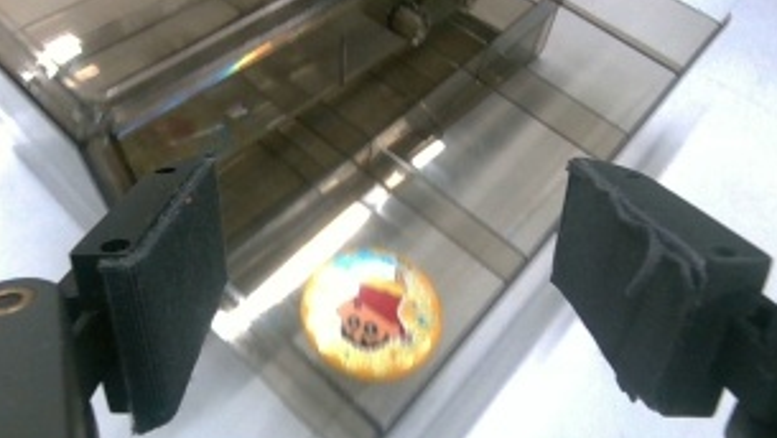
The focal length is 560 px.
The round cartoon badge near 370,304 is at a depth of 17.0 cm.
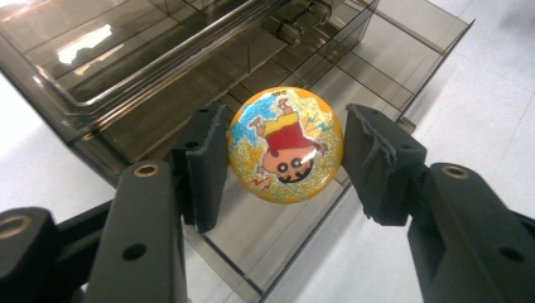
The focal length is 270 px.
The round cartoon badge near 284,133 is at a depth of 9.3 cm.
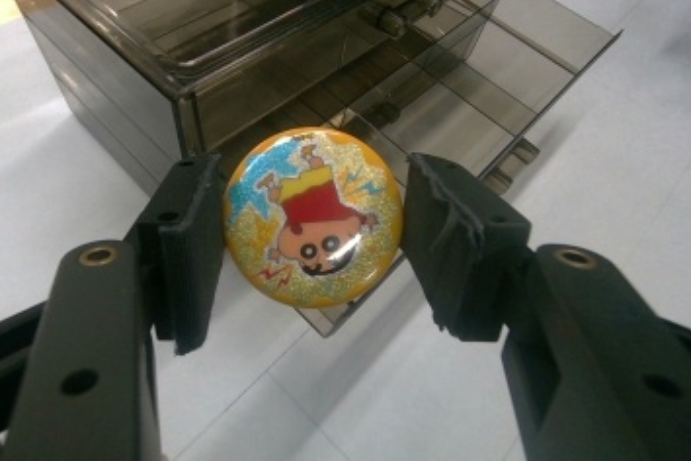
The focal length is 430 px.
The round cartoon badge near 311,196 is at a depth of 9.4 cm.
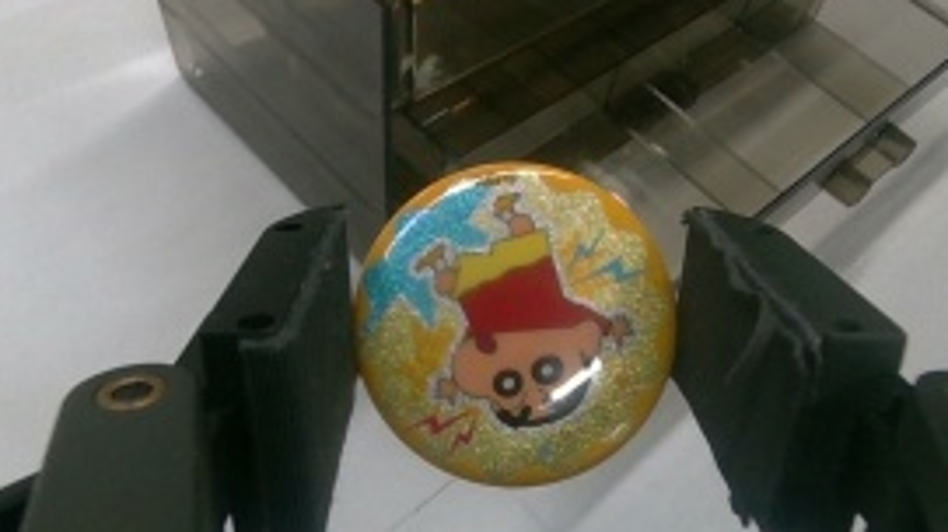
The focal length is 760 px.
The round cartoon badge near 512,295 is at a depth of 9.4 cm.
